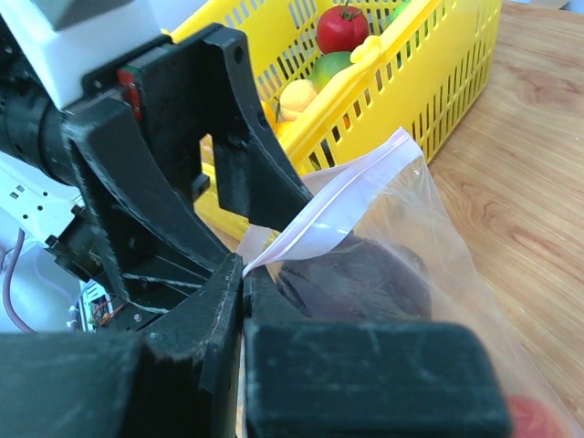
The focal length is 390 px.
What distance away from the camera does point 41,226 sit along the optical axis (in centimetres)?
43.7

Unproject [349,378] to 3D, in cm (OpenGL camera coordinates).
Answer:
(0.4, -1.3, -3.2)

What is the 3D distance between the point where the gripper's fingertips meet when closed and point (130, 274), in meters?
0.053

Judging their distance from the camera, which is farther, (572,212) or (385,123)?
(572,212)

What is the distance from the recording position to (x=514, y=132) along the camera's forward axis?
0.507 meters

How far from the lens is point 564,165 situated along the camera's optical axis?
456 mm

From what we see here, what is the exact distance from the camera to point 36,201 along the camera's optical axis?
0.434m

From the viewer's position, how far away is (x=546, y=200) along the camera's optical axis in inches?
17.31

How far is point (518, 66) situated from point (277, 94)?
0.347 m

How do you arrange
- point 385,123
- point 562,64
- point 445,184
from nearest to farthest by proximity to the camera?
point 385,123
point 445,184
point 562,64

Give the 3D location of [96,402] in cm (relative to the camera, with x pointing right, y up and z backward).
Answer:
(-1.5, -1.4, -2.9)

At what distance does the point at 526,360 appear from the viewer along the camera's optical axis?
348mm

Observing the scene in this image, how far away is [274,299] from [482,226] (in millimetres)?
407

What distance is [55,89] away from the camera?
0.415 ft

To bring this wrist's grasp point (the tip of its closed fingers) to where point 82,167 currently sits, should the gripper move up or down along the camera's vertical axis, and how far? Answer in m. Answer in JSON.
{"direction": "up", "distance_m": 0.034}

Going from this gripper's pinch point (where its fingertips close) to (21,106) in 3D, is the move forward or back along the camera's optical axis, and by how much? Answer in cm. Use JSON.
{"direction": "forward", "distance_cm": 2.0}

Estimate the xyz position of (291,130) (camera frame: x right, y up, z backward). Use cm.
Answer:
(-0.1, 6.0, -26.8)

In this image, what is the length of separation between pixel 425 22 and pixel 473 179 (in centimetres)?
21.2

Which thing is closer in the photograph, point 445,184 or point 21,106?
point 21,106

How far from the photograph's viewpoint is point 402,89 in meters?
0.363

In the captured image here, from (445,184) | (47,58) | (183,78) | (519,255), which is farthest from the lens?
(445,184)

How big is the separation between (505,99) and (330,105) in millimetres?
380

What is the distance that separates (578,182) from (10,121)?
511 millimetres

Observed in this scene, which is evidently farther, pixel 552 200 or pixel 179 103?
pixel 552 200

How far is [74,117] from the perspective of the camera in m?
0.119

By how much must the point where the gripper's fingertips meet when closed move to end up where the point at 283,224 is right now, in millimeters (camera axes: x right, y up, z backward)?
(13, 14, -63)

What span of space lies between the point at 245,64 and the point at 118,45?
5.9 cm
